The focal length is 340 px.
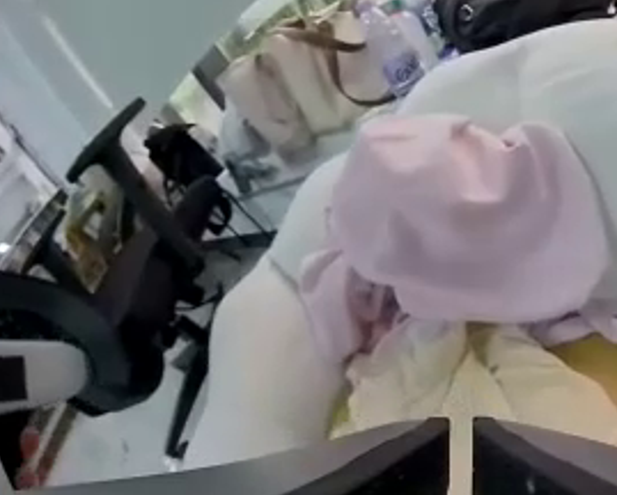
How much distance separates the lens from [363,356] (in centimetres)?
43.3

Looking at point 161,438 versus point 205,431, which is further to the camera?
point 161,438

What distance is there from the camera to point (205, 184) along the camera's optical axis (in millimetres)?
970

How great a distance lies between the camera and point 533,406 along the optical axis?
233 mm

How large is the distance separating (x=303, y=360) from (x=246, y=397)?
0.292 ft

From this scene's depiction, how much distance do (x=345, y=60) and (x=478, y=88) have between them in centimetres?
37.9

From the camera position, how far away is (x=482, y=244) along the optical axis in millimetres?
300

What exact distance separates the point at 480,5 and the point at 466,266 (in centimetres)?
48.2

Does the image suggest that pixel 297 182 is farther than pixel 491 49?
Yes

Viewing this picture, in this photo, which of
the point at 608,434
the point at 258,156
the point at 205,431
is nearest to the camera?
the point at 608,434

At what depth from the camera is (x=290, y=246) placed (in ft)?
1.866

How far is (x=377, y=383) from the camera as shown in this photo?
1.184 feet

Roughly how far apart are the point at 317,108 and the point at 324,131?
0.057 meters

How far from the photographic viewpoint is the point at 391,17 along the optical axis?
0.578 metres

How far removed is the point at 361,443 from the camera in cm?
9.5

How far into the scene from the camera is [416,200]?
32.2 cm

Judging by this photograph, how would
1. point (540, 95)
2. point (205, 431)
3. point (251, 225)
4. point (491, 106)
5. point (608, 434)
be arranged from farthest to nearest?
point (251, 225)
point (205, 431)
point (491, 106)
point (540, 95)
point (608, 434)

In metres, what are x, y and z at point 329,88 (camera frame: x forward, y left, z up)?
(0.725, -0.027, 0.336)

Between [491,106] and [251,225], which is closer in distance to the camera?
[491,106]

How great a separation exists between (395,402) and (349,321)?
118mm

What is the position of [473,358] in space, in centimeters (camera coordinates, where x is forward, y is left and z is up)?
(30.0, -15.3, -11.1)

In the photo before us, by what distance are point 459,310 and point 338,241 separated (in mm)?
167

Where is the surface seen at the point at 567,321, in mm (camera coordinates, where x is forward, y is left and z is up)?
(281, -258, -80)
